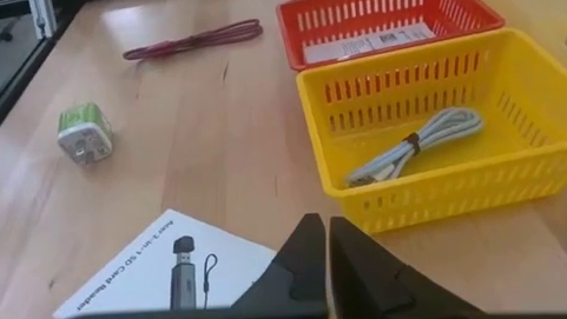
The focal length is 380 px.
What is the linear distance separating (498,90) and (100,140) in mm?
306

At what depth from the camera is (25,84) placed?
17.90 inches

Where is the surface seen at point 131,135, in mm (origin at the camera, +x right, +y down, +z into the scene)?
(-131, -20, 342)

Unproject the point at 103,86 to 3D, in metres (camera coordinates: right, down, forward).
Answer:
(-0.188, -0.076, 0.415)

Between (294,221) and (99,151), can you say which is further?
(99,151)

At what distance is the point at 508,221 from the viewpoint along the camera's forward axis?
0.214 metres

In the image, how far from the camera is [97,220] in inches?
10.87

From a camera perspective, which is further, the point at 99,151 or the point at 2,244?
the point at 99,151

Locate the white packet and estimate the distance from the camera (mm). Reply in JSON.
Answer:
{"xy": [165, 272], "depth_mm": 205}

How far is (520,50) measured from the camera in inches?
9.74

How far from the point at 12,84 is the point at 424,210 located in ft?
1.520

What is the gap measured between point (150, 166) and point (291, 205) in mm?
125

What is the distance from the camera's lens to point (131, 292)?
0.199 meters

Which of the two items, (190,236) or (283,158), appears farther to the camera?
(283,158)

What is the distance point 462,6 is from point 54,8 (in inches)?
21.19

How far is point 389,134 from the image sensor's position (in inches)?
11.05

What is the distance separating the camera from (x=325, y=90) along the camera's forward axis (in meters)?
0.267

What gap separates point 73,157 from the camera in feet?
1.031
